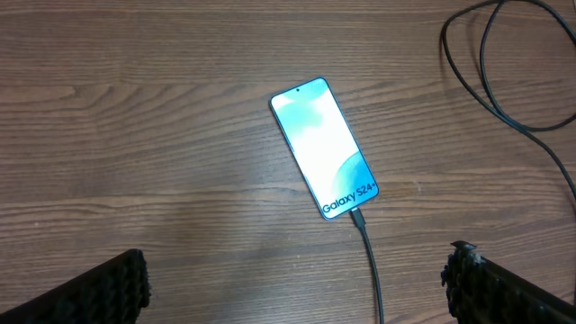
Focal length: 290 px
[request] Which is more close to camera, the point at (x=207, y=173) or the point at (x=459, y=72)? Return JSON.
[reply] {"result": "point at (x=207, y=173)"}
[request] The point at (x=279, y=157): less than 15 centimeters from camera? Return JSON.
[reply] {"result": false}
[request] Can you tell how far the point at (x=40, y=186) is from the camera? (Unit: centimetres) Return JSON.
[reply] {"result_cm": 30.2}
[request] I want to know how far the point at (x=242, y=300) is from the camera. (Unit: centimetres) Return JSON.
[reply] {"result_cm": 31.7}
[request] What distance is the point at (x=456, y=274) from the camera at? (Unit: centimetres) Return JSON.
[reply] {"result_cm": 9.0}
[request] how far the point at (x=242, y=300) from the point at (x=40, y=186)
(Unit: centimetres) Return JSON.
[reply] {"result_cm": 24.4}
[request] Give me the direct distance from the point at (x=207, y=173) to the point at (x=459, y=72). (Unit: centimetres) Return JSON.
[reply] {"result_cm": 35.4}
